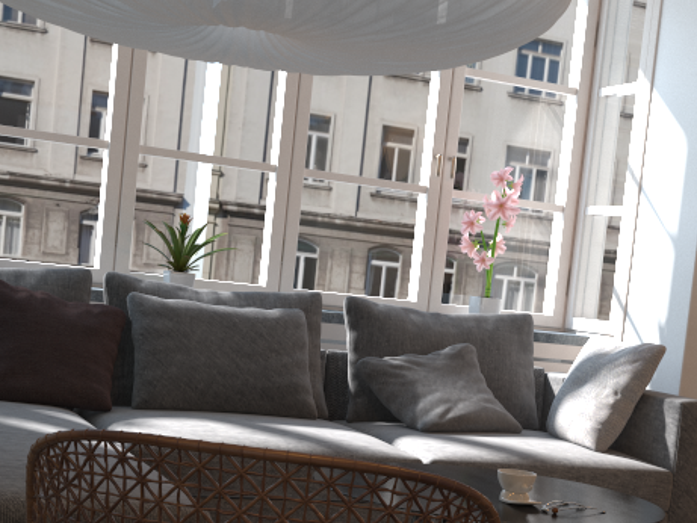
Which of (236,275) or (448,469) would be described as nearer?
(448,469)

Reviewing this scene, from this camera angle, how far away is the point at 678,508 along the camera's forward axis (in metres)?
4.57

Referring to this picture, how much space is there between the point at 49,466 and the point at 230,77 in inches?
2174

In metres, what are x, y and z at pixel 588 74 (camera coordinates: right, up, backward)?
(1.09, 0.84, -6.13)

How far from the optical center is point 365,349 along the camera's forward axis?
506 centimetres

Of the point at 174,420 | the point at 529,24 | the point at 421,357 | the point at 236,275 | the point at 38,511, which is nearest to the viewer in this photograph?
the point at 38,511

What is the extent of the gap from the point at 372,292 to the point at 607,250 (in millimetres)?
10096

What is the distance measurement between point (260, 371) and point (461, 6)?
2212 millimetres

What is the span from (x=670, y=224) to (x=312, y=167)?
166 feet

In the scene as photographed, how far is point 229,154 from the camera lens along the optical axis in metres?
56.2

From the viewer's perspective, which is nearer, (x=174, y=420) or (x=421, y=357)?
(x=174, y=420)

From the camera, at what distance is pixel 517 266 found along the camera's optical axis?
179ft

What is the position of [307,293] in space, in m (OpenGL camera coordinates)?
(-0.15, -0.13, -5.09)

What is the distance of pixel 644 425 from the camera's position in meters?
4.75

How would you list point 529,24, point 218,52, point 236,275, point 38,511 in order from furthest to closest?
point 236,275
point 218,52
point 529,24
point 38,511

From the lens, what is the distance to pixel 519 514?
286 cm

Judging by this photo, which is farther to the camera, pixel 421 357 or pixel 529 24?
pixel 421 357

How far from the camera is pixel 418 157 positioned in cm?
5539

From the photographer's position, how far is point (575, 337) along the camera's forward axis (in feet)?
19.0

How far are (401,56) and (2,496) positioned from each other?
130 cm

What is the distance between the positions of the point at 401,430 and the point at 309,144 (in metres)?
51.5

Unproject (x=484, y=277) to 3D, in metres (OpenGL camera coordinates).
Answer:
(5.58, -0.66, -54.71)

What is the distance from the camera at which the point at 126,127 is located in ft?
17.7
